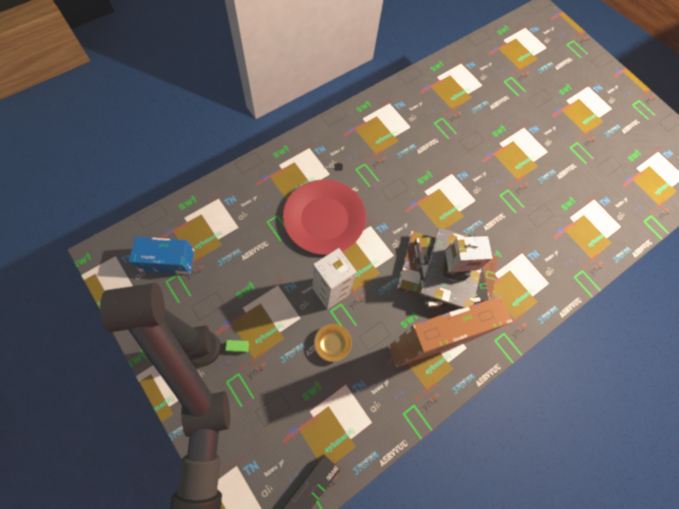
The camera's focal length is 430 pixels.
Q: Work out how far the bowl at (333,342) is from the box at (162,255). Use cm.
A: 47.3 cm
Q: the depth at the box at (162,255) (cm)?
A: 105.2 cm
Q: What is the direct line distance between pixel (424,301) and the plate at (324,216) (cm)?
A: 35.8 cm
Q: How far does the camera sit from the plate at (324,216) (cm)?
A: 119.4 cm
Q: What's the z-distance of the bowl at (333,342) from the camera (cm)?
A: 107.4 cm
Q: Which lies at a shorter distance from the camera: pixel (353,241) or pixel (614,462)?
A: pixel (353,241)
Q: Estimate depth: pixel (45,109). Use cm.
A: 213.0 cm
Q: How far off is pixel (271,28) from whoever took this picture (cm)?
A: 176.9 cm
